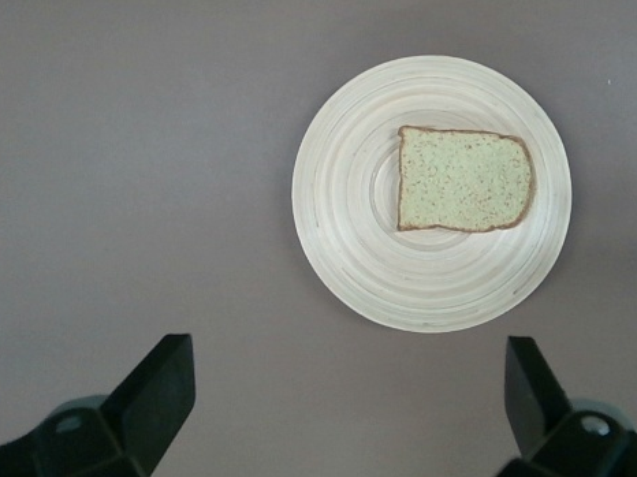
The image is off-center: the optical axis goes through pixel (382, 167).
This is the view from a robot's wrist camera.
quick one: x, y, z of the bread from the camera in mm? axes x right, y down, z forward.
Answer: (90, 15, 579)
